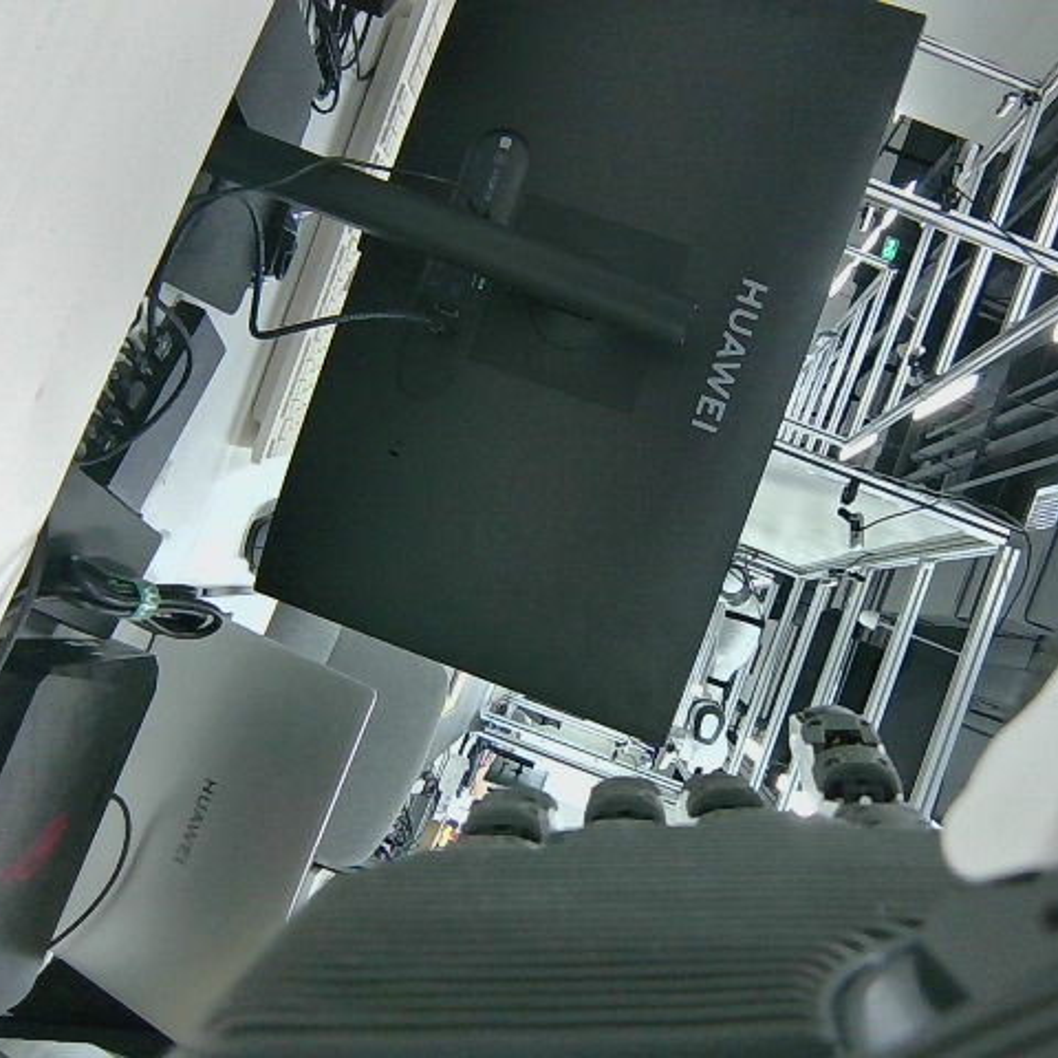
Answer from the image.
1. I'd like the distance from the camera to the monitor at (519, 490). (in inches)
27.6 in
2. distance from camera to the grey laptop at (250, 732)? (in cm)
81.0 cm
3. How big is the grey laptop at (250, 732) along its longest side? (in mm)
316 mm
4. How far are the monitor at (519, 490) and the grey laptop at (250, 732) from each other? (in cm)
31.3 cm
